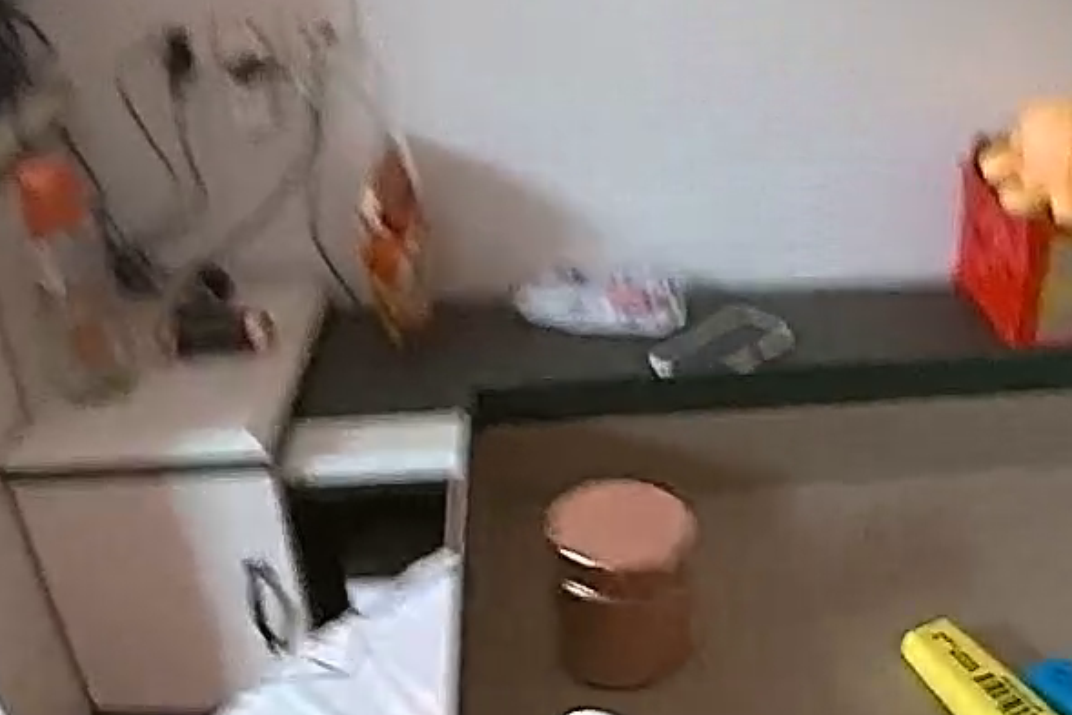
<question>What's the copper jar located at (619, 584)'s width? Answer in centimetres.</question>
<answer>4.1 centimetres wide.</answer>
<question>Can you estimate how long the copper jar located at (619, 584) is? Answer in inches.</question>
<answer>That's around 2.7 inches.</answer>
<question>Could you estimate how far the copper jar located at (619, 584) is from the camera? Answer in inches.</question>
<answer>13.1 inches from the camera.</answer>
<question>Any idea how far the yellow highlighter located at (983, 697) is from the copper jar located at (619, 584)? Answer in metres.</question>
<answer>About 0.119 metres.</answer>
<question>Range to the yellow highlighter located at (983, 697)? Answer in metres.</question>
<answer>Roughly 0.320 metres from the viewpoint.</answer>
